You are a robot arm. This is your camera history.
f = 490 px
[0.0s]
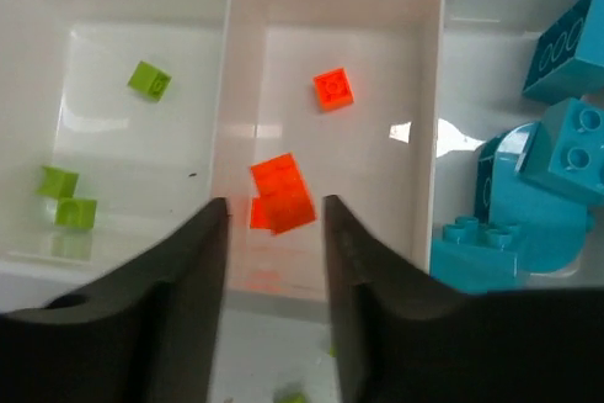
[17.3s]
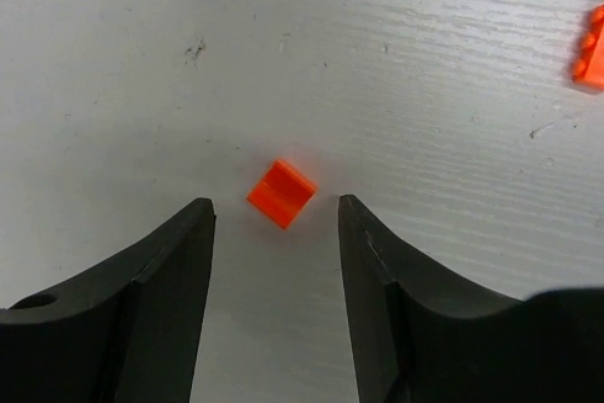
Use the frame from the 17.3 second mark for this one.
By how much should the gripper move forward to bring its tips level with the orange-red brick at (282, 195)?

0.005 meters.

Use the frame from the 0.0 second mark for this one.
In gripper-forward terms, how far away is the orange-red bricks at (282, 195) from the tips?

0.012 meters.

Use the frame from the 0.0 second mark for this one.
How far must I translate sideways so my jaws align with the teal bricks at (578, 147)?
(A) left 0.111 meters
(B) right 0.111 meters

B

